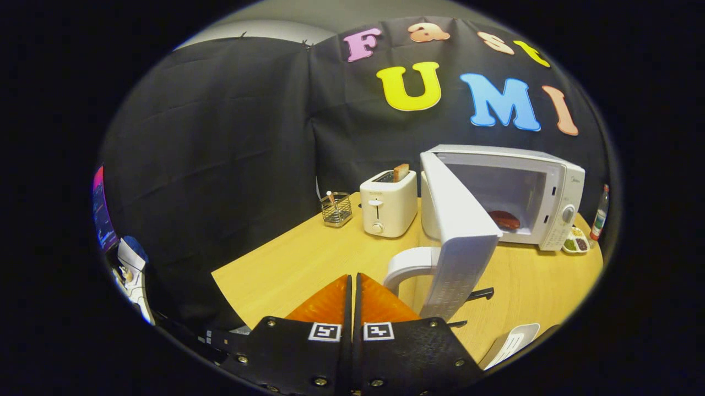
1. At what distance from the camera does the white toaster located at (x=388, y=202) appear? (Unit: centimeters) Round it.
42 centimeters.
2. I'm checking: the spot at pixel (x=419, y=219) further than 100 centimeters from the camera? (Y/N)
N.
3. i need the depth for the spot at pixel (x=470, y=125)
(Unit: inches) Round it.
22 inches.
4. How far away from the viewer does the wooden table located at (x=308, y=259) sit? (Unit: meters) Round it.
0.43 meters.
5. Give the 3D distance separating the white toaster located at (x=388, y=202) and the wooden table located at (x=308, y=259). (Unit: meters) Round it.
0.26 meters.
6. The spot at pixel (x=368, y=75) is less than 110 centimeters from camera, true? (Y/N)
Y.
